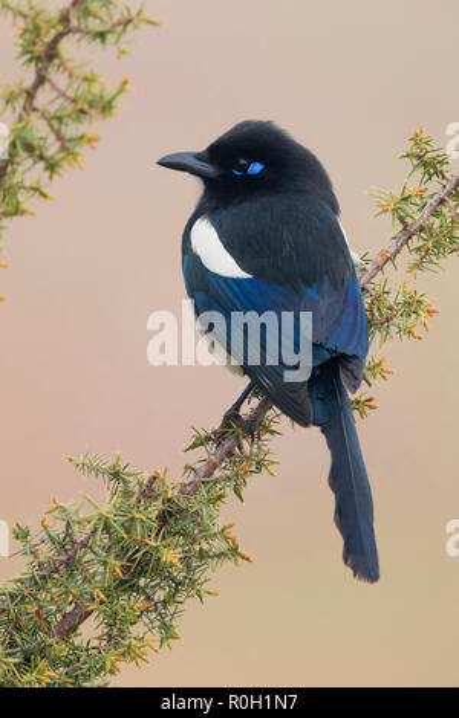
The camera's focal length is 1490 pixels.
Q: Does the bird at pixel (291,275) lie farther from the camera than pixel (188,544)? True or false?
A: true
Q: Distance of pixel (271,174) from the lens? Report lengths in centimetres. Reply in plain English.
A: From the viewpoint of this photo, pixel (271,174) is 122.8cm away.
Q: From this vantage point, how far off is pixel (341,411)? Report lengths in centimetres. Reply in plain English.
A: Pixel (341,411) sits 104.4cm from the camera.
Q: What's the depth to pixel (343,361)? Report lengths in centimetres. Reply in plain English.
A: The distance between the camera and pixel (343,361) comes out to 106.1cm.
